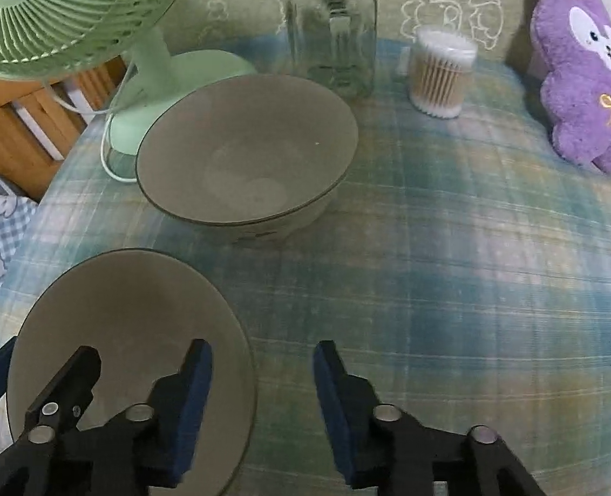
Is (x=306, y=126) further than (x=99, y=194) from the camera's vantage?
No

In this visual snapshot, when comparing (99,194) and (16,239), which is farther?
(16,239)

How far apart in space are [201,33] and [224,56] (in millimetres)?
85

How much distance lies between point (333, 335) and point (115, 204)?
0.203m

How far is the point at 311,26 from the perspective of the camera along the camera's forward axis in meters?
0.215

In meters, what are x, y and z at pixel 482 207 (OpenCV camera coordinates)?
(0.136, -0.032, 0.227)

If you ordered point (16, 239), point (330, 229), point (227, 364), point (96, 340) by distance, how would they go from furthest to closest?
point (16, 239) > point (330, 229) > point (96, 340) > point (227, 364)

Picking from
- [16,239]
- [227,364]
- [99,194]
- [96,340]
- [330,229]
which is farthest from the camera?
[16,239]

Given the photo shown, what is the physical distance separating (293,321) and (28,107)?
23.81 inches

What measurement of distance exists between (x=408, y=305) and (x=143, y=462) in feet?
0.551

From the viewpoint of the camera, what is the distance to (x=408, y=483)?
0.053 m

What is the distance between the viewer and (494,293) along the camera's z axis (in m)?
0.193

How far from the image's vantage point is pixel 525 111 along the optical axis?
29.0 cm

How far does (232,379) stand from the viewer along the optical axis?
11.1 centimetres

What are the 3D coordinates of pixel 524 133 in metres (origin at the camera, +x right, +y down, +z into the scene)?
(0.227, -0.117, 0.271)

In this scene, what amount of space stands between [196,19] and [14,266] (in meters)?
0.353

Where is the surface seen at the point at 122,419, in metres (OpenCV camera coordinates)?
(-0.044, 0.042, 0.065)

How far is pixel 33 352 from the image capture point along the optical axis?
0.115 m

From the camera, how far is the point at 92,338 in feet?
0.443

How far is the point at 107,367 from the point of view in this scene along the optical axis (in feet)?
0.457

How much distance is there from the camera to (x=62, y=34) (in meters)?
0.130

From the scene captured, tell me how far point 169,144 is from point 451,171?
0.685 ft

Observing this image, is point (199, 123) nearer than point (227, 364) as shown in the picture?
No
